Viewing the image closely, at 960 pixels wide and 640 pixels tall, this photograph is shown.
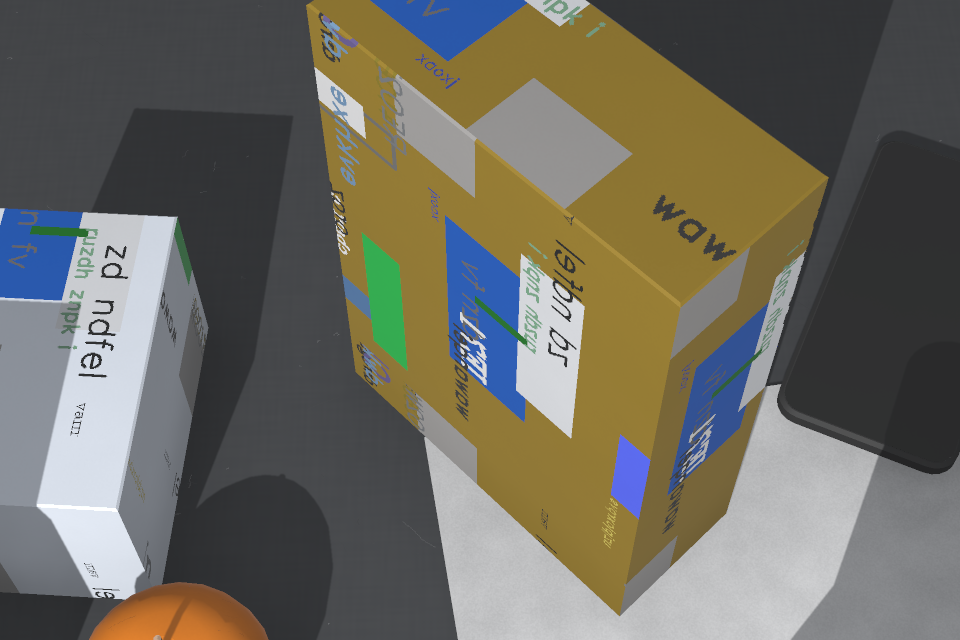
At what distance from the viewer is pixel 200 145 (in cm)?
70.2

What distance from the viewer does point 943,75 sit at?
0.72 metres

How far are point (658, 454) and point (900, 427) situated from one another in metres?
0.18

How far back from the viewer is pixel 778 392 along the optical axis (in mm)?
633

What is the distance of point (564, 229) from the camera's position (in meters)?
0.42

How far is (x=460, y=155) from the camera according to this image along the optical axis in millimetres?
443

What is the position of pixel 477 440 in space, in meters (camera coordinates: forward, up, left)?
(0.579, -0.044, 0.001)

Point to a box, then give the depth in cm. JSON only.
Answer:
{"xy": [559, 263], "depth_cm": 43.9}

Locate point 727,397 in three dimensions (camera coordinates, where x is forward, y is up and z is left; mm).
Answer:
(494, -24, -77)

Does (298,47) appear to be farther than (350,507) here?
Yes

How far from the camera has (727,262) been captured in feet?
1.34

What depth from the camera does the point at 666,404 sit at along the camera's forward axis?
1.475 ft

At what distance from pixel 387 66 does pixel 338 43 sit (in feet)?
0.07

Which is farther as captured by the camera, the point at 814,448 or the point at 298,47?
the point at 298,47

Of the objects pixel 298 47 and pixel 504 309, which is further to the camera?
pixel 298 47

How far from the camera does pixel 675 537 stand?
0.57m

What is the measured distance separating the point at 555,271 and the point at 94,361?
0.626 ft

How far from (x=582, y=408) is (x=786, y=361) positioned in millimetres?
180
